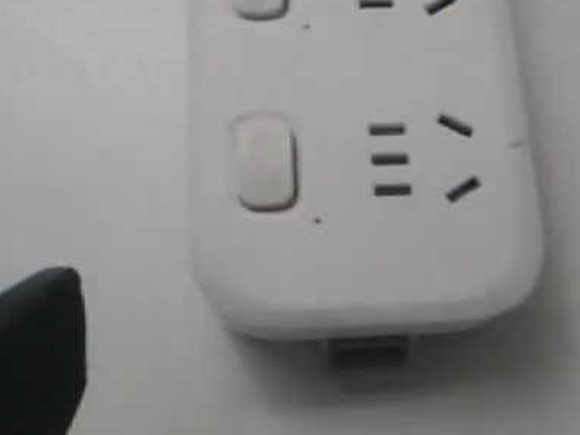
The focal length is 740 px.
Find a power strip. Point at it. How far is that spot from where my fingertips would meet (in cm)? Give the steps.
Where the fingertips would meet: pixel (371, 350), depth ≈ 12.0 cm
Power strip: pixel (364, 233), depth ≈ 14.3 cm
Forward = object depth − fingertip depth = 14.3 − 12.0 = 2.3 cm
Right of the fingertips ≈ -0.1 cm
Down from the fingertips ≈ -1.6 cm
Straight-line distance = √(forward² + right² + down²) = √(2.3² + (-0.1)² + (-1.6)²) = 2.8 cm
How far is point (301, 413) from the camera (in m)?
0.160
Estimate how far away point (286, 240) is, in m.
0.144
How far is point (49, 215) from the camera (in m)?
0.172
